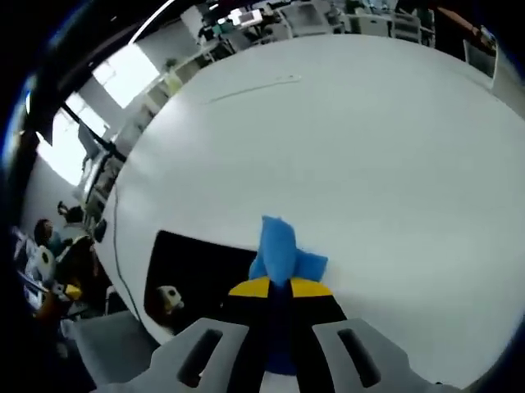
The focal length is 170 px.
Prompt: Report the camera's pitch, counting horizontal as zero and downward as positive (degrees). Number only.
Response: 54

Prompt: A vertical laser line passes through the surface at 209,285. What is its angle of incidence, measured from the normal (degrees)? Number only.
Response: 0

